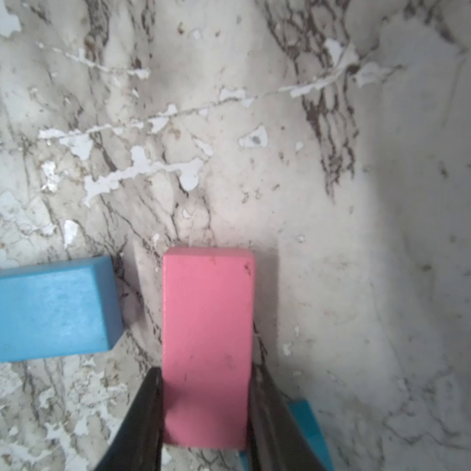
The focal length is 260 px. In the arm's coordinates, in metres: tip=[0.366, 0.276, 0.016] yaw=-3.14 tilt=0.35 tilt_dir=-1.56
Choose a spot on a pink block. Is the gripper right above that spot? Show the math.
Pink block: pixel (206, 346)
Where the gripper would land: (201, 384)
Gap right in the picture ≈ 0.001 m
Gap up in the picture ≈ 0.020 m
Picture right, in the arm's axes = (cos(yaw), sin(yaw)) = (cos(-3.14), sin(-3.14)) = (-1.000, -0.002)
Picture up, in the arm's axes = (-sin(yaw), cos(yaw)) = (0.002, -1.000)
Move = gap right × picture right + gap up × picture up = 0.001 × (-1.000, -0.002) + 0.020 × (0.002, -1.000) = (-0.001, -0.020) m
New position = tip + move = (0.366, 0.276) + (-0.001, -0.020) = (0.365, 0.256) m
Length of the move = √((-0.001)² + (-0.020)²) = 0.02002 m
Lined up (within 0.02 m)? 0.02002 ≥ 0.02, so no
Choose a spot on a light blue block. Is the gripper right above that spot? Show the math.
Light blue block: pixel (26, 312)
Where the gripper would land: (201, 384)
Gap right in the picture ≈ -0.059 m
Gap up in the picture ≈ 0.027 m
Picture right, in the arm's axes = (cos(yaw), sin(yaw)) = (cos(-3.14), sin(-3.14)) = (-1.000, -0.002)
Picture up, in the arm's axes = (-sin(yaw), cos(yaw)) = (0.002, -1.000)
Move = gap right × picture right + gap up × picture up = -0.059 × (-1.000, -0.002) + 0.027 × (0.002, -1.000) = (0.059, -0.027) m
New position = tip + move = (0.366, 0.276) + (0.059, -0.027) = (0.425, 0.249) m
Length of the move = √(0.059² + (-0.027)²) = 0.065 m
Lined up (within 0.02 m)? 0.065 ≥ 0.02, so no
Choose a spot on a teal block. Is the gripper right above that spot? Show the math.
Teal block: pixel (306, 420)
Where the gripper would land: (201, 384)
Gap right in the picture ≈ 0.038 m
Gap up in the picture ≈ -0.011 m
Picture right, in the arm's axes = (cos(yaw), sin(yaw)) = (cos(-3.14), sin(-3.14)) = (-1.000, -0.002)
Picture up, in the arm's axes = (-sin(yaw), cos(yaw)) = (0.002, -1.000)
Move = gap right × picture right + gap up × picture up = 0.038 × (-1.000, -0.002) + (-0.011) × (0.002, -1.000) = (-0.038, 0.011) m
New position = tip + move = (0.366, 0.276) + (-0.038, 0.011) = (0.328, 0.287) m
Length of the move = √((-0.038)² + 0.011²) = 0.040 m
Lined up (within 0.02 m)? 0.040 ≥ 0.02, so no
